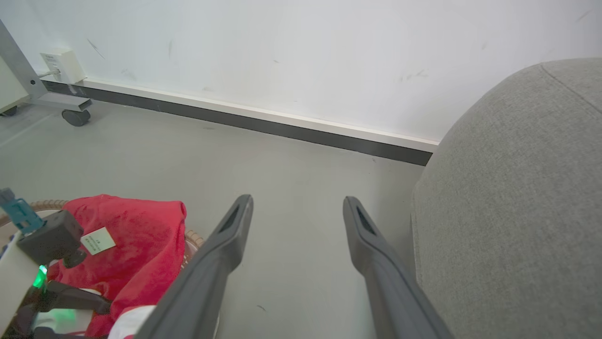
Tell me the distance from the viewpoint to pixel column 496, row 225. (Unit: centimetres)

16.4 cm

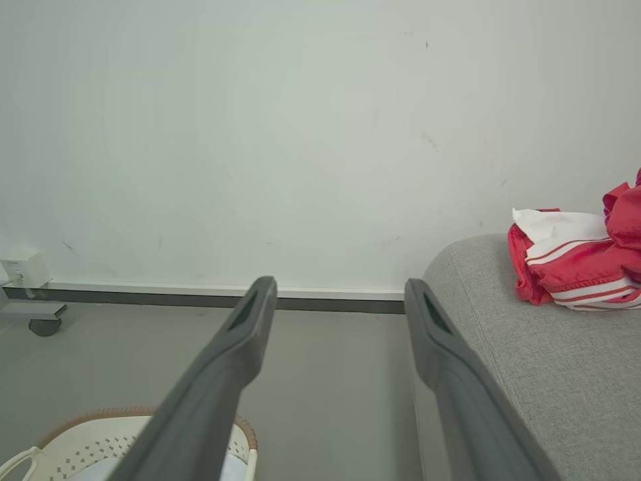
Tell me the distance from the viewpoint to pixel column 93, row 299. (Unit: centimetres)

94.8 cm

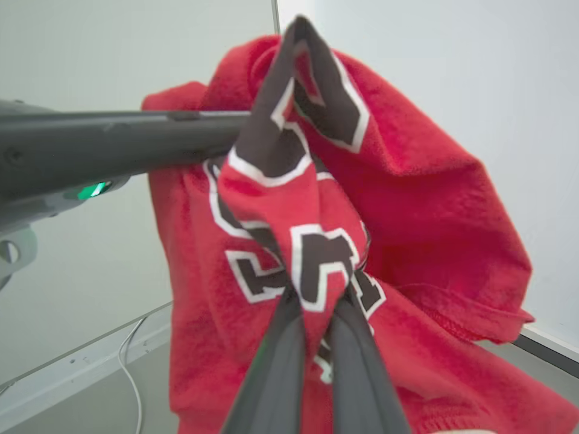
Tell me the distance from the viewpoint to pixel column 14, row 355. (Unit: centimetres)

54.9 cm

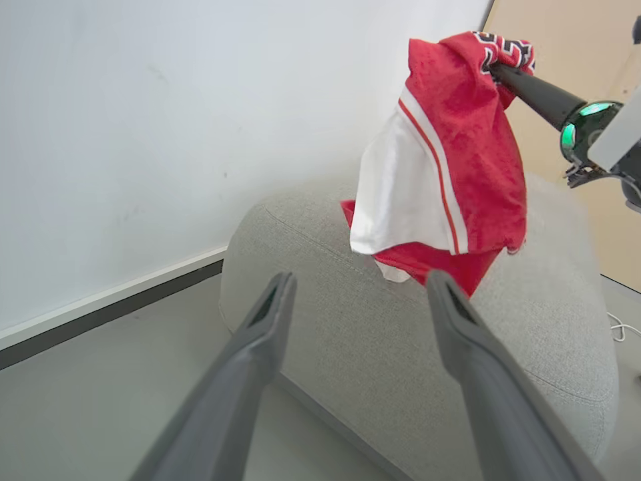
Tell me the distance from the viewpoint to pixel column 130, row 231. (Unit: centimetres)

60.8 cm

